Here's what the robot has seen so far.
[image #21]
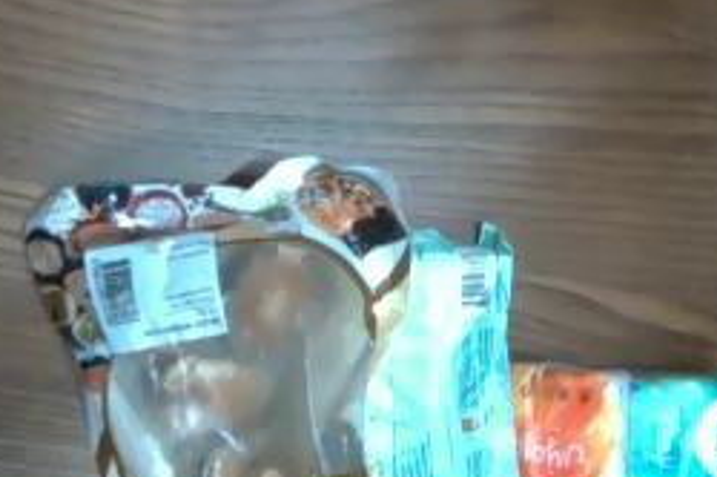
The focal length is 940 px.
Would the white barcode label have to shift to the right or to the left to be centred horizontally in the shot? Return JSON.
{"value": "right"}
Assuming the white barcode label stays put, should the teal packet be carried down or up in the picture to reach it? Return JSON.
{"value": "up"}
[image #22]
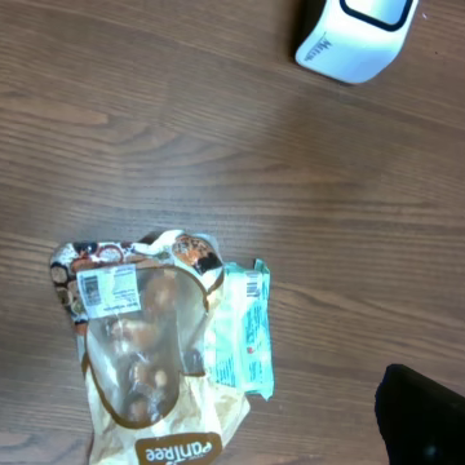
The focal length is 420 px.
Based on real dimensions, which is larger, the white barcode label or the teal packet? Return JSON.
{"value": "teal packet"}
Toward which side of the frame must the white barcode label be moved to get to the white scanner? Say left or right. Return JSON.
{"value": "right"}
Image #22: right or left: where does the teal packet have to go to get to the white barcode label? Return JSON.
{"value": "left"}
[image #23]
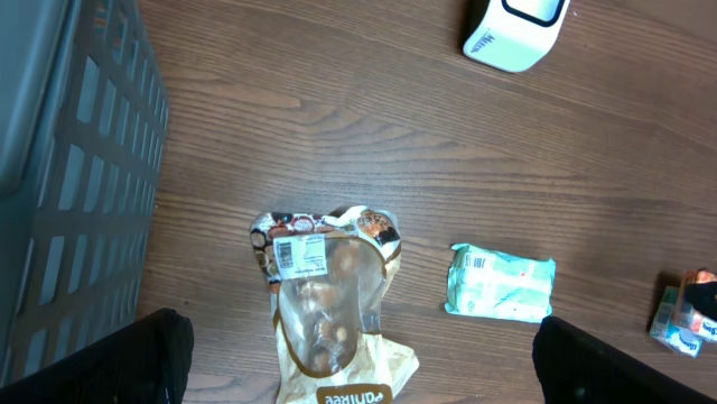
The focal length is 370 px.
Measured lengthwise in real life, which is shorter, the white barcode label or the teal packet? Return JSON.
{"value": "white barcode label"}
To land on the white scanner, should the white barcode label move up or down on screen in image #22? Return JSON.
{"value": "up"}
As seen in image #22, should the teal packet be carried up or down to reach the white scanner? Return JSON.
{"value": "up"}
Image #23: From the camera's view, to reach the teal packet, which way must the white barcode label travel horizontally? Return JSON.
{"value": "right"}
